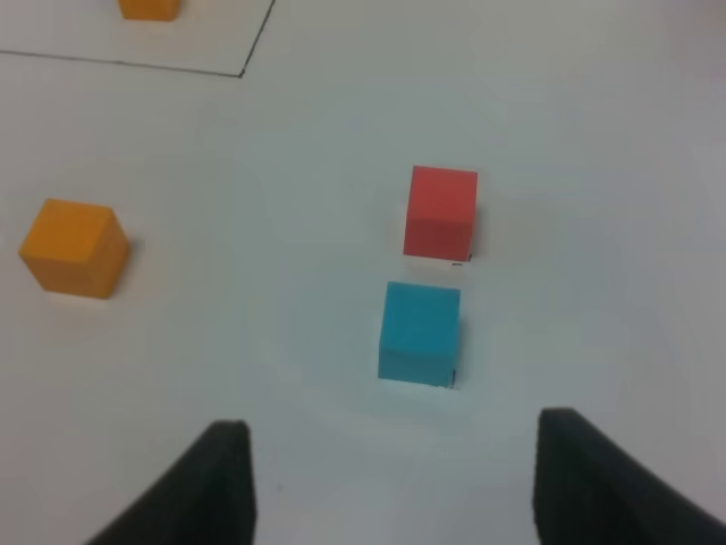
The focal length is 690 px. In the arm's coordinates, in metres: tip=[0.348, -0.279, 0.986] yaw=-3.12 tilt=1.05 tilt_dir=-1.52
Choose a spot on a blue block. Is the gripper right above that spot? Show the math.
Blue block: at (420, 333)
Spot straight below the gripper: below the image
Gap right in the image ≈ 0.025 m
Gap up in the image ≈ 0.149 m
Image right, in the arm's axes = (cos(yaw), sin(yaw)) = (cos(-3.12), sin(-3.12)) = (-1.000, -0.022)
Image up, in the arm's axes = (-sin(yaw), cos(yaw)) = (0.022, -1.000)
Move = gap right · image right + gap up · image up = 0.025 · (-1.000, -0.022) + 0.149 · (0.022, -1.000) = (-0.022, -0.150) m
Target = tip + move = (0.348, -0.279) + (-0.022, -0.150) = (0.326, -0.429) m
Distance to move = √((-0.022)² + (-0.150)²) = 0.152 m
Lined up (within 0.02 m)? 0.152 ≥ 0.02, so no
